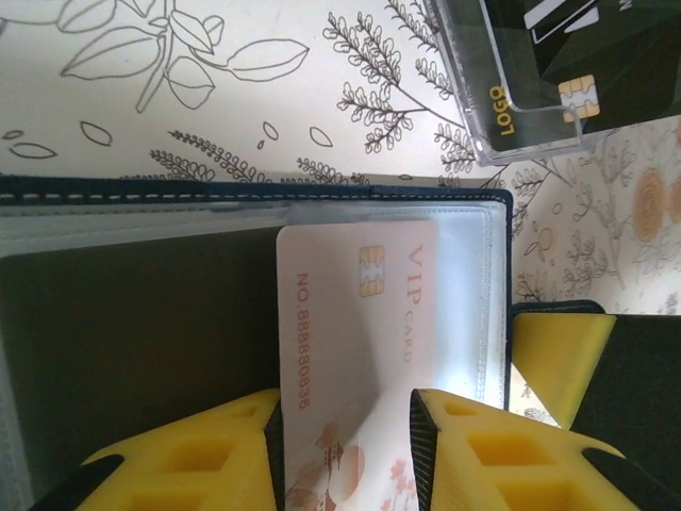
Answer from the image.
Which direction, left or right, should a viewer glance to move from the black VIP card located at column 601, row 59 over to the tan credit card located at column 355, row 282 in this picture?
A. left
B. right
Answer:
A
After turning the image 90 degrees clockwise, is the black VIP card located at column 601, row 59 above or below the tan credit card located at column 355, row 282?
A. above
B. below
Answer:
B
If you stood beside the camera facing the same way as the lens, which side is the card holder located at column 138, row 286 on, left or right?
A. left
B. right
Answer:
A
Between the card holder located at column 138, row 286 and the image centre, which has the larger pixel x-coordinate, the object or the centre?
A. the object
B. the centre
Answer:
B
